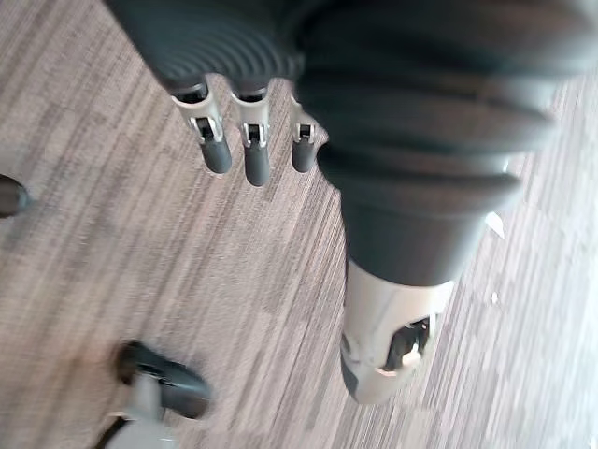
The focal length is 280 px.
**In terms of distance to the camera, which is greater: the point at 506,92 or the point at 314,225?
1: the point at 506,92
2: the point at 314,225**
2

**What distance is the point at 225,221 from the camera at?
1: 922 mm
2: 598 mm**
2

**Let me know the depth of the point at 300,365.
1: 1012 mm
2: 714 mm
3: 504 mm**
2

